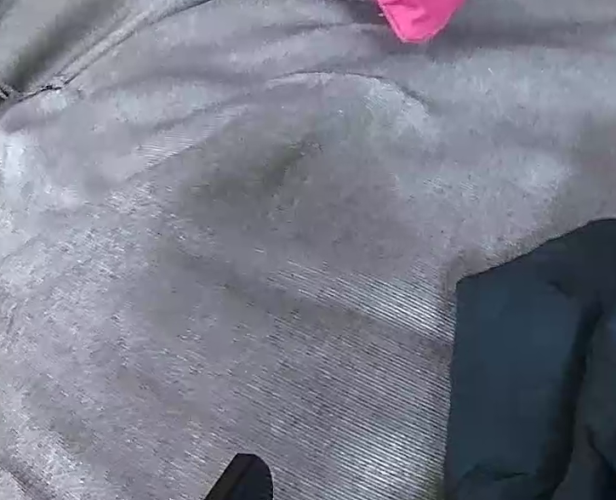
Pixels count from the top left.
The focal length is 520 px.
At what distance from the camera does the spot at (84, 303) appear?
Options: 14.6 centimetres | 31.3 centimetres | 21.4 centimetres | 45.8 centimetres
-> 21.4 centimetres
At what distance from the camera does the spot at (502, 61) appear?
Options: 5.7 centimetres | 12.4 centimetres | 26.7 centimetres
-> 26.7 centimetres
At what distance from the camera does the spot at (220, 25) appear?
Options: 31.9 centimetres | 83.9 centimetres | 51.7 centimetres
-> 31.9 centimetres
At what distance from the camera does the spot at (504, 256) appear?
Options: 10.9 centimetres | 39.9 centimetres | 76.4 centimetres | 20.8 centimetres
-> 20.8 centimetres
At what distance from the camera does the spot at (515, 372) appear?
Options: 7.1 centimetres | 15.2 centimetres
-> 15.2 centimetres
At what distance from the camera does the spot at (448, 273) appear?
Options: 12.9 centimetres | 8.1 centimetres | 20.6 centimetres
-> 20.6 centimetres
